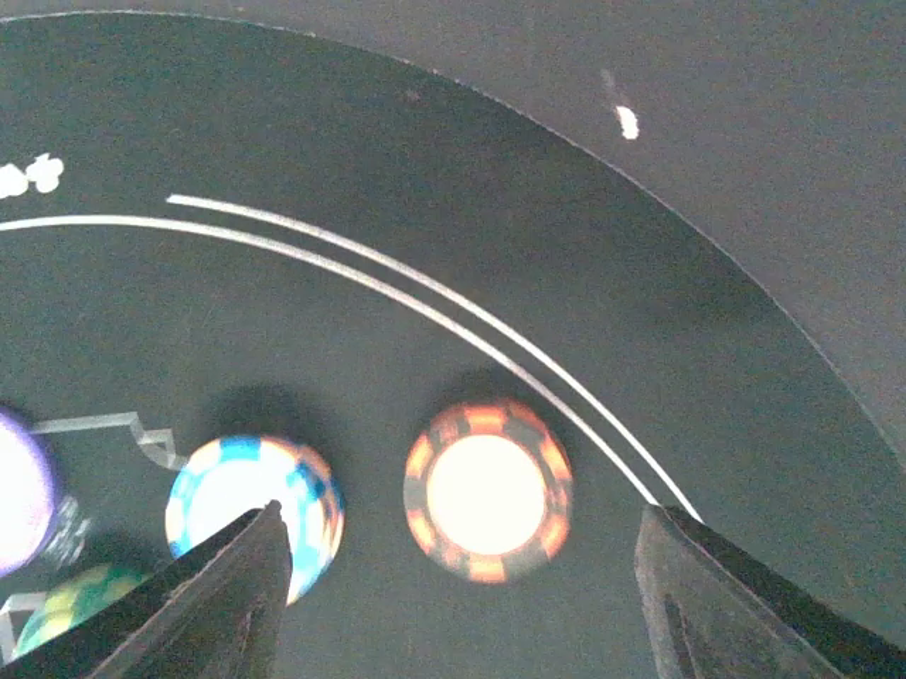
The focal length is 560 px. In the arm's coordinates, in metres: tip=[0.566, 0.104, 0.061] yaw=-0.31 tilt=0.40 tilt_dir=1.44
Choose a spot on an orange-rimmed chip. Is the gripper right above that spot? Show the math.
Orange-rimmed chip: at (489, 480)
Spot straight below the gripper: (473, 476)
Gap right in the picture: about 0.003 m
Gap up in the picture: about -0.001 m
Picture right, in the arm's axes = (cos(yaw), sin(yaw)) = (cos(-0.31), sin(-0.31)) = (0.952, -0.305)
Picture up, in the arm's axes = (-sin(yaw), cos(yaw)) = (0.305, 0.952)
Move = gap right * picture right + gap up * picture up = 0.003 * (0.952, -0.305) + (-0.001) * (0.305, 0.952) = (0.003, -0.002) m
Target = tip + move = (0.566, 0.104) + (0.003, -0.002) = (0.569, 0.102) m
Distance to move = sqrt(0.003^2 + (-0.002)^2) = 0.004 m
Lined up (within 0.02 m)? 0.004 < 0.02, so yes
